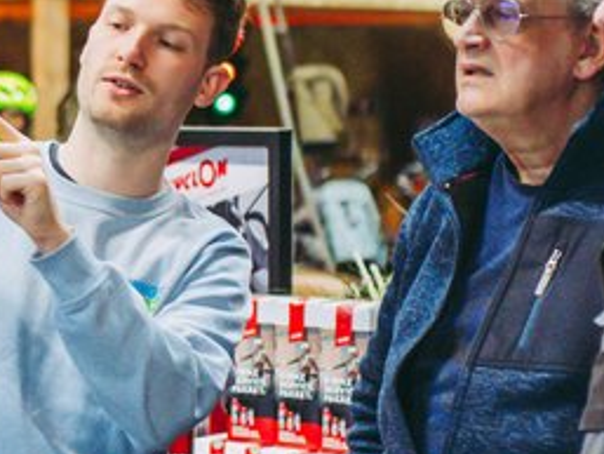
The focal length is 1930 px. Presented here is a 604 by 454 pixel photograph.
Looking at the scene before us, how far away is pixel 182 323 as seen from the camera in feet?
7.82

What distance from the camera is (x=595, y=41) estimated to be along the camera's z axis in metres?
2.47

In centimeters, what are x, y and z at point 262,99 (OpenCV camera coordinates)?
(-39, -125, 1898)

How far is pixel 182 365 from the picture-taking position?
2.26 metres

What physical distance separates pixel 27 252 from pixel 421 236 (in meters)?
0.54

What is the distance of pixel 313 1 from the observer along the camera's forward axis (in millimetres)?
15680

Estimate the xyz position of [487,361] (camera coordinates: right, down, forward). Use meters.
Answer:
(0.23, 0.16, 2.38)

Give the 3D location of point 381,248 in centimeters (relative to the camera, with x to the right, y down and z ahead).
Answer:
(51, 13, 1224)

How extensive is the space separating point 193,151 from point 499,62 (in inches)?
59.5

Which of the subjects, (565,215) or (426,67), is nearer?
(565,215)

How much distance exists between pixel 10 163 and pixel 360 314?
1.21m

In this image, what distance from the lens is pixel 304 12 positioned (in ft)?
55.7

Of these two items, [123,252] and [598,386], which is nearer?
[598,386]

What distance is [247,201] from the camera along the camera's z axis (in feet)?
12.4

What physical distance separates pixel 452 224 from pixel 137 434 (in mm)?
526

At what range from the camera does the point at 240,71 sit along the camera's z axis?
11511 mm

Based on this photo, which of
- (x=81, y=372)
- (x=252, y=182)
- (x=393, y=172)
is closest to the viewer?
(x=81, y=372)

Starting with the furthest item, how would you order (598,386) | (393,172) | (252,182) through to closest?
(393,172) > (252,182) > (598,386)

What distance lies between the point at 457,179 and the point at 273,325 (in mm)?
859

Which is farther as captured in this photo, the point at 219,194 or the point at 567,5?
the point at 219,194

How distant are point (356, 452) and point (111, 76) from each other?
26.1 inches

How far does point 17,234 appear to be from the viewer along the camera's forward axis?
242 cm

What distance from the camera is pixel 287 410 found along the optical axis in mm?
3325
